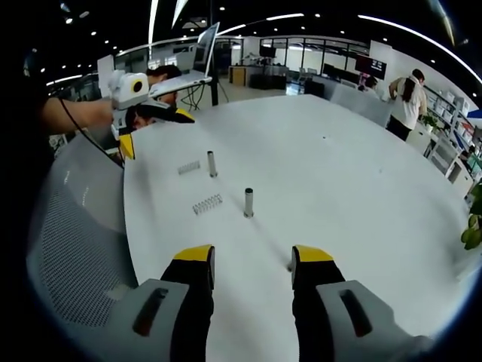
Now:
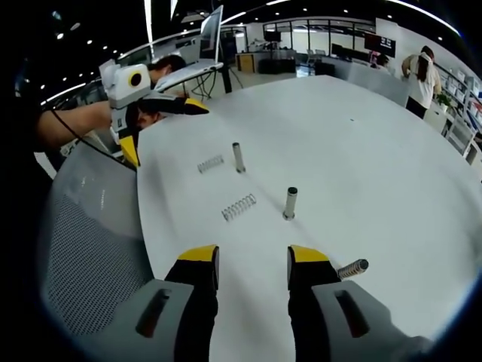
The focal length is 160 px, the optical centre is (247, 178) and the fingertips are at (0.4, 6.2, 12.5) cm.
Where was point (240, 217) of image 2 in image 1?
[207, 213]
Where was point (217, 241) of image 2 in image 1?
[187, 231]
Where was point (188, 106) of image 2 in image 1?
[178, 115]
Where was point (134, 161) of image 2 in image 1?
[130, 157]
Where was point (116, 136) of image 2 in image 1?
[116, 132]
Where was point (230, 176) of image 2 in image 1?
[204, 180]
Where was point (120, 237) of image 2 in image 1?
[105, 231]
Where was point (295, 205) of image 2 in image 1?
[253, 204]
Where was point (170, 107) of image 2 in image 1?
[162, 114]
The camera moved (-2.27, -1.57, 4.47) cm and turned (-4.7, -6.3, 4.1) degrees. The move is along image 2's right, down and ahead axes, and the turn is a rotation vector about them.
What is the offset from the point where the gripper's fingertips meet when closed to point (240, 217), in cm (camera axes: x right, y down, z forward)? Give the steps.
Same point in image 1: (207, 213)
Lens distortion: small
Corrected for the turn = (207, 213) rotated by (4.7, 6.3, -4.1) degrees = (228, 201)
Shift in y = 201 − 217 = -16 px
Pixels from centre = 201 − 178 = 23 px
Depth = (focal length × move down − pixels from centre × move ahead) ÷ shift = (160 × (-1.57) − 23 × 4.47) ÷ (-16) = (-251.2 − 102.81) ÷ (-16) = -354.01 ÷ (-16) = 22.1 cm
Right of the camera ≈ -1.1 cm
Down from the camera ≈ 5.6 cm
Offset = (right, down, depth) − fingertips = (-1.1, 5.6, 22.1) − (0.4, 6.2, 12.5) = (-1.5, -0.6, 9.6) cm
Between the fingers? no
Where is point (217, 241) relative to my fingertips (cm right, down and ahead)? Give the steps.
Same point in image 1: (187, 231)
Lens distortion: small
Corrected for the turn = (187, 231) rotated by (4.7, 6.3, -4.1) degrees = (211, 219)
Shift in y = 219 − 241 = -22 px
Pixels from centre = 219 − 178 = 41 px
Depth = (focal length × move down − pixels from centre × move ahead) ÷ shift = (160 × (-1.57) − 41 × 4.47) ÷ (-22) = (-251.2 − 183.27) ÷ (-22) = -434.47 ÷ (-22) = 19.7 cm
Right of the camera ≈ -4.0 cm
Down from the camera ≈ 8.4 cm
Offset = (right, down, depth) − fingertips = (-4.0, 8.4, 19.7) − (0.4, 6.2, 12.5) = (-4.4, 2.2, 7.2) cm
Between the fingers? no
